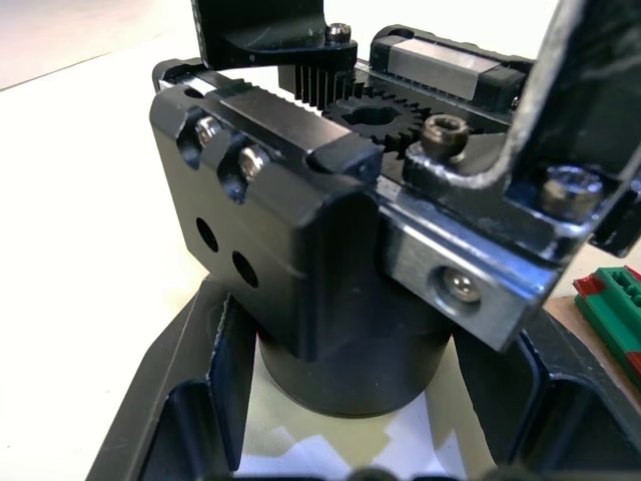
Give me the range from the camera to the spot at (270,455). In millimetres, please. Roughly 86 mm from the viewpoint.
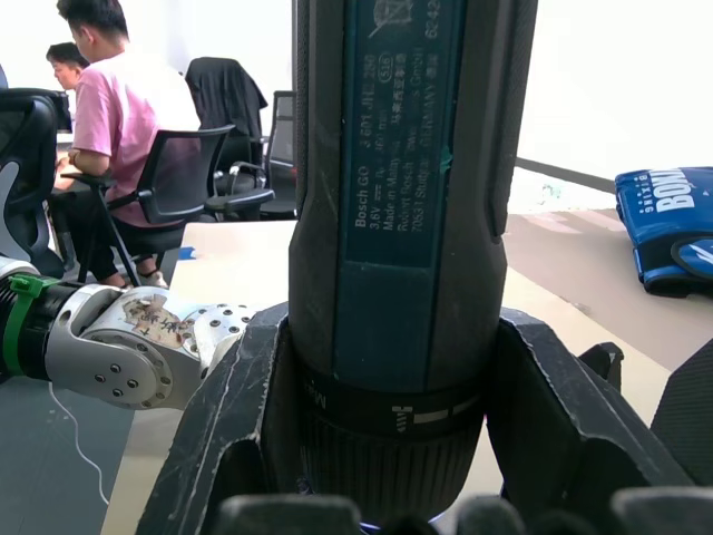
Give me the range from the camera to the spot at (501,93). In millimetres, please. Roughly 60 mm from the viewpoint.
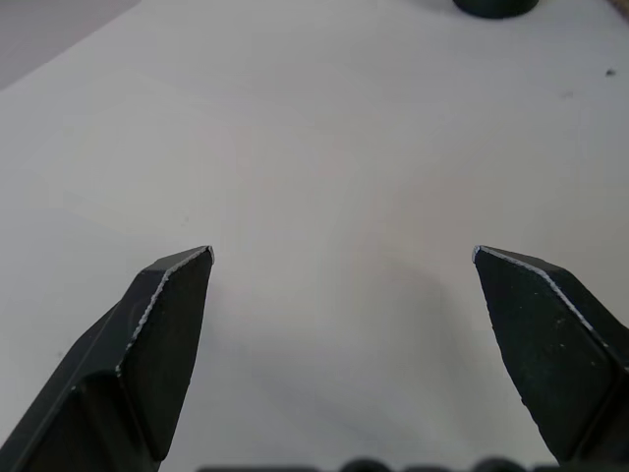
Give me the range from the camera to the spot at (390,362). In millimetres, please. Roughly 107 mm from the viewpoint.
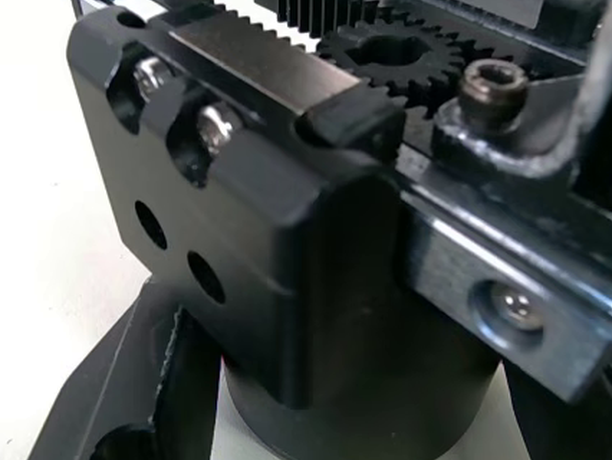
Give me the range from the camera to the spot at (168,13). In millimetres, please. Roughly 64 mm from the viewpoint.
